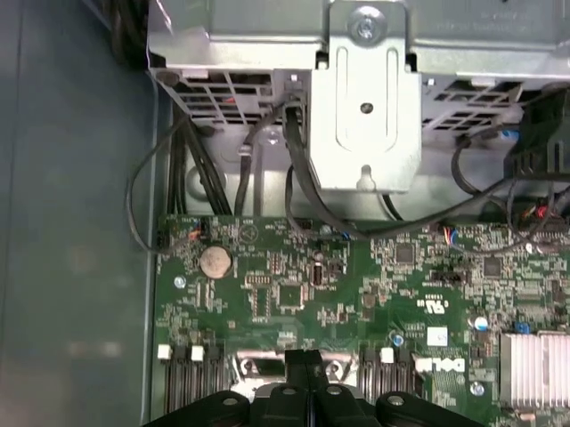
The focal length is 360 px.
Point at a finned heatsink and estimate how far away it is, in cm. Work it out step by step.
Position in the image: (534, 370)
Opposite edges: (535, 334), (535, 406)
Apparent size = 406 - 334 = 72 px
True size: about 4.6 cm
Depth = focal length * true size / apparent size = 360 * 4.6 / 72 = 23.0 cm
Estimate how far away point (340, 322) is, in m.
0.229
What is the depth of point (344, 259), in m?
0.231
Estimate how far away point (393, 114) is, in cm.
15.2
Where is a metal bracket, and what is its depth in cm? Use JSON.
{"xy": [365, 98], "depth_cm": 15.2}
